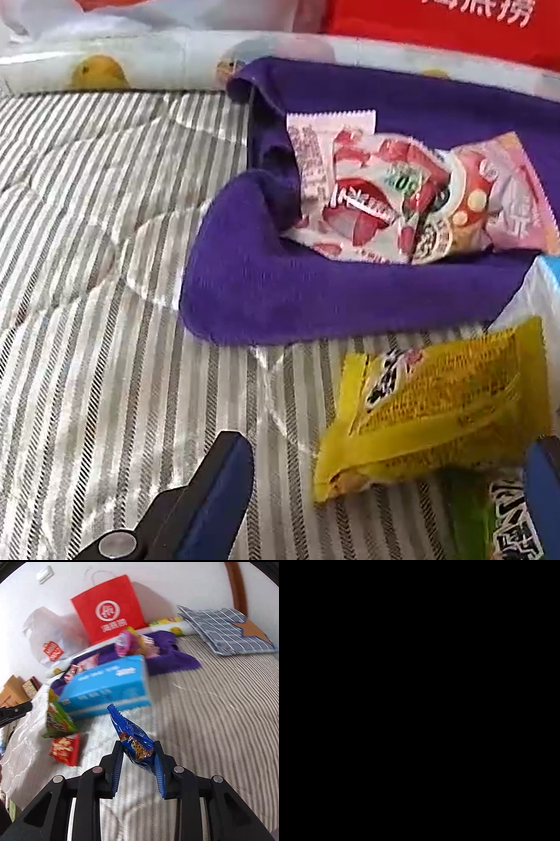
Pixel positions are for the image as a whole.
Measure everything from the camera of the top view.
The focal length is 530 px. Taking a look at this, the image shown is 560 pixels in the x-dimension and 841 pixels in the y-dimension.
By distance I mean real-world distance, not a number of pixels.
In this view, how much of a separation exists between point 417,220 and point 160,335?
0.127 m

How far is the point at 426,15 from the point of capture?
38.5cm

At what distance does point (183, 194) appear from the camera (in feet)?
0.952

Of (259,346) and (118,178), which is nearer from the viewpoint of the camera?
(259,346)

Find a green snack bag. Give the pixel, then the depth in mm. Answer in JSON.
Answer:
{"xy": [499, 548], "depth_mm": 141}

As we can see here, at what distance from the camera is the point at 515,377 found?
151mm

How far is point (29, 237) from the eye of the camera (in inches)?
10.25

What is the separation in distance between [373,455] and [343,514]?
1.23 inches

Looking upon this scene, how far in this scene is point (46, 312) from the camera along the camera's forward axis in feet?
0.751

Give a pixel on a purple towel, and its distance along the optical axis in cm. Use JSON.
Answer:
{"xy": [294, 284], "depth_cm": 20.6}

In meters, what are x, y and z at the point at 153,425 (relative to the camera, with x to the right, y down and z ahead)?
(-0.051, 0.055, 0.194)

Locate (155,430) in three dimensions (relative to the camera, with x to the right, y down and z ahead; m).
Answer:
(-0.049, 0.056, 0.193)

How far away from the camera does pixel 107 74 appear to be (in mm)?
347

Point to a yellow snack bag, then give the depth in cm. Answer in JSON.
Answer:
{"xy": [434, 399], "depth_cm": 15.8}

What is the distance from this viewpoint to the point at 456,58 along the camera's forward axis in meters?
0.363

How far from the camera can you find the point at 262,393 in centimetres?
20.8

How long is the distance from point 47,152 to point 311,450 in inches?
10.05

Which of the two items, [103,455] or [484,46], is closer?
[103,455]

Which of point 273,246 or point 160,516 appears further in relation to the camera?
point 273,246

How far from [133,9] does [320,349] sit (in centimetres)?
28.9
